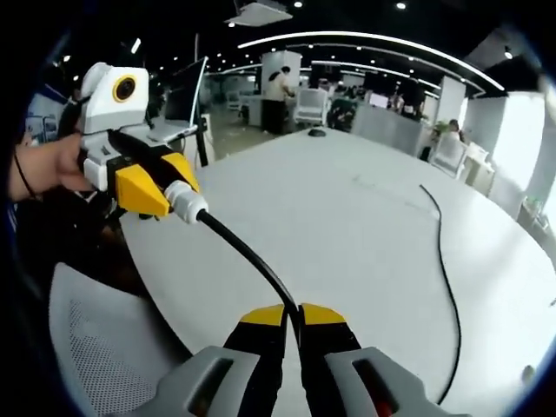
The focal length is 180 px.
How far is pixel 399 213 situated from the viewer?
0.424 metres

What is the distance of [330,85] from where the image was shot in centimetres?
283.8

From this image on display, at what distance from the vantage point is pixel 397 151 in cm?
86.9

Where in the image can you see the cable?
[252, 257]

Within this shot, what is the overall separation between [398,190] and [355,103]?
7.898 feet

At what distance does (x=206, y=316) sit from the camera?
0.728 ft

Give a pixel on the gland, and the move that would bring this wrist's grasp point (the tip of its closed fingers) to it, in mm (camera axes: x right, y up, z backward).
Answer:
(186, 204), offset (-66, 69, 24)

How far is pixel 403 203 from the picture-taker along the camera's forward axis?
460 mm

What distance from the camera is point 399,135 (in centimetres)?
87.3

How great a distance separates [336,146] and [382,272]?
2.211 feet

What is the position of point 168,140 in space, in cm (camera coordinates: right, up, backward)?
(-35.4, 22.7, -43.3)

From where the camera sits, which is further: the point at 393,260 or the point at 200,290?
the point at 393,260

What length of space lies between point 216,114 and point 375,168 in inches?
192.67

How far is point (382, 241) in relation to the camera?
0.347 meters

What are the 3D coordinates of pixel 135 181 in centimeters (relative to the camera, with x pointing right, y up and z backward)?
(-10.0, 2.3, -9.0)

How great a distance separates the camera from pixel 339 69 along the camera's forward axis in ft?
8.348

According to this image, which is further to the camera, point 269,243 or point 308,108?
point 308,108

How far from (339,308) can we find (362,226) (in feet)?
0.668

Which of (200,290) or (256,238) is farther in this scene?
(256,238)
